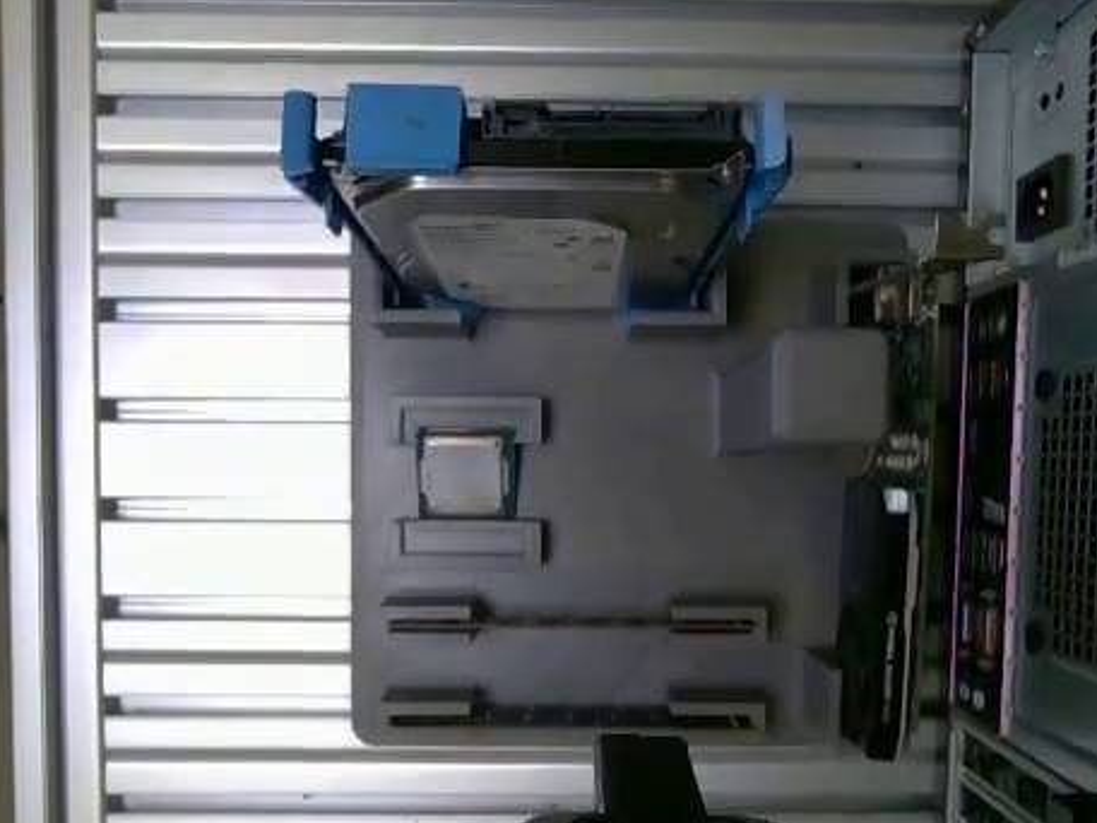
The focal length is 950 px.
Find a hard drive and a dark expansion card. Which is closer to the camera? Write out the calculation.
Hard drive: at (540, 222), depth ≈ 25.0 cm
Dark expansion card: at (888, 617), depth ≈ 30.2 cm
Comparison: 25.0 < 30.2
Closer to the camera: hard drive
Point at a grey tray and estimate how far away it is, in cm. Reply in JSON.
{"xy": [609, 508], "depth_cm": 37.0}
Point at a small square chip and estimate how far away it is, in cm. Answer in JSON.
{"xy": [467, 477], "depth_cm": 36.1}
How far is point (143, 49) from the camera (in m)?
0.369
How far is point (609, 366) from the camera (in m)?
0.367
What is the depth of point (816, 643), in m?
0.373
